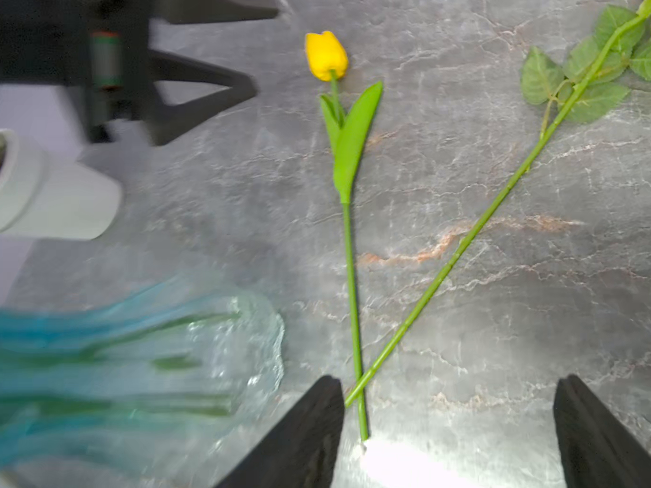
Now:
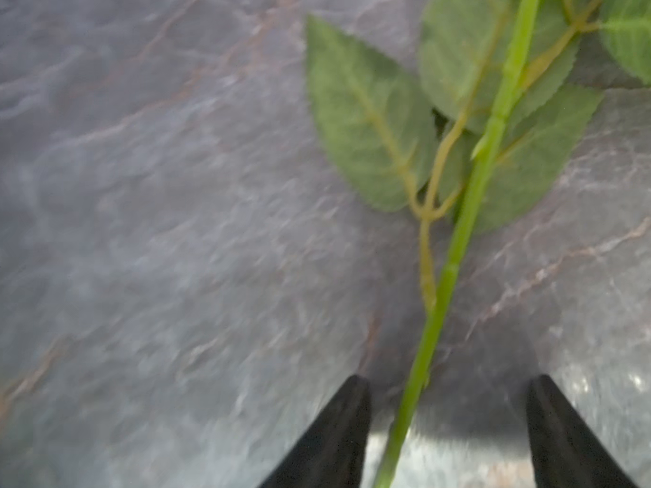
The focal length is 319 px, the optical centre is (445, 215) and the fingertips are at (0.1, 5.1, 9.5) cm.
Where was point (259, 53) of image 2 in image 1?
[509, 55]
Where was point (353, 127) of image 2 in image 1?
[533, 81]
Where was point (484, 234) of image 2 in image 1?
[568, 126]
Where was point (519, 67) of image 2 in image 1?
[598, 69]
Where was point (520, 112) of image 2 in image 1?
[595, 85]
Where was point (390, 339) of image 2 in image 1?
[518, 154]
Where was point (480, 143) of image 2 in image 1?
[576, 85]
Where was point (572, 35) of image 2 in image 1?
[621, 65]
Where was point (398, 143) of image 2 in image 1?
[548, 86]
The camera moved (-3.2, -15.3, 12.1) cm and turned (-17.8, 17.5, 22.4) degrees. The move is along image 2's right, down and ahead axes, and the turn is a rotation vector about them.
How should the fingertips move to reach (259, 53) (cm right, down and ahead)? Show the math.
Same point in image 1: (509, 55)
Lens distortion: small, but non-square pixels can throw off triangulation
Depth ~ 9.2 cm
Right of the camera ~ -5.3 cm
Down from the camera ~ -4.3 cm
From the fingertips = (right, down, depth) - fingertips = (-5.3, -4.3, 9.2) - (0.1, 5.1, 9.5) = (-5.4, -9.4, -0.3) cm
Between the fingers? no
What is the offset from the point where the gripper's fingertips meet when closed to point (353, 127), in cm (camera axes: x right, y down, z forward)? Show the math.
Same point in image 1: (533, 81)
Lens distortion: small, but non-square pixels can throw off triangulation
Depth ~ 9.1 cm
Right of the camera ~ -2.6 cm
Down from the camera ~ -2.3 cm
From the fingertips = (right, down, depth) - fingertips = (-2.6, -2.3, 9.1) - (0.1, 5.1, 9.5) = (-2.7, -7.4, -0.4) cm
Between the fingers? no
